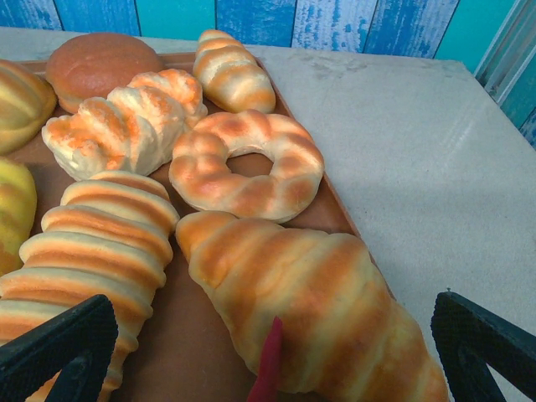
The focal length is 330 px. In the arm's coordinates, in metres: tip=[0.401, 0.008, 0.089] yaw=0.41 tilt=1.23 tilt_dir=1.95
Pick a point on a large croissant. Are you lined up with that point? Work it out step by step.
Large croissant: pixel (318, 306)
Spot straight below the gripper: (265, 349)
Offset right in the picture ~ 0.021 m
Offset up in the picture ~ 0.017 m
Picture right, in the arm's axes = (cos(yaw), sin(yaw)) = (cos(0.41), sin(0.41)) = (0.917, 0.399)
Picture up, in the arm's axes = (-sin(yaw), cos(yaw)) = (-0.399, 0.917)
Move = offset right * picture right + offset up * picture up = 0.021 * (0.917, 0.399) + 0.017 * (-0.399, 0.917) = (0.012, 0.024) m
Target = tip + move = (0.401, 0.008) + (0.012, 0.024) = (0.413, 0.032) m
Length of the move = sqrt(0.012**2 + 0.024**2) = 0.027 m
Lined up (within 0.02 m)? 0.027 >= 0.02, so no
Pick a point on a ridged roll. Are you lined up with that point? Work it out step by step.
Ridged roll: pixel (95, 251)
Spot straight below the gripper: (265, 349)
Offset right in the picture ~ -0.078 m
Offset up in the picture ~ 0.042 m
Picture right, in the arm's axes = (cos(yaw), sin(yaw)) = (cos(0.41), sin(0.41)) = (0.917, 0.399)
Picture up, in the arm's axes = (-sin(yaw), cos(yaw)) = (-0.399, 0.917)
Move = offset right * picture right + offset up * picture up = -0.078 * (0.917, 0.399) + 0.042 * (-0.399, 0.917) = (-0.088, 0.007) m
Target = tip + move = (0.401, 0.008) + (-0.088, 0.007) = (0.313, 0.015) m
Length of the move = sqrt((-0.088)**2 + 0.007**2) = 0.088 m
Lined up (within 0.02 m)? 0.088 >= 0.02, so no
